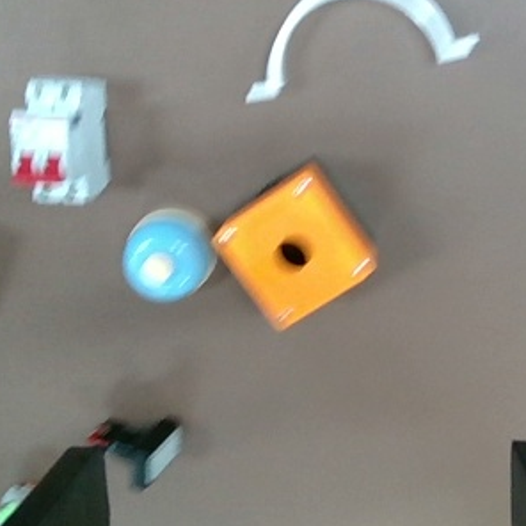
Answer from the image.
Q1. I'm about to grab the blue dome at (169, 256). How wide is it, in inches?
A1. It measures about 2.4 in.

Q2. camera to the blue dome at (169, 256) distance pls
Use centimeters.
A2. The blue dome at (169, 256) sits about 46.6 cm away.

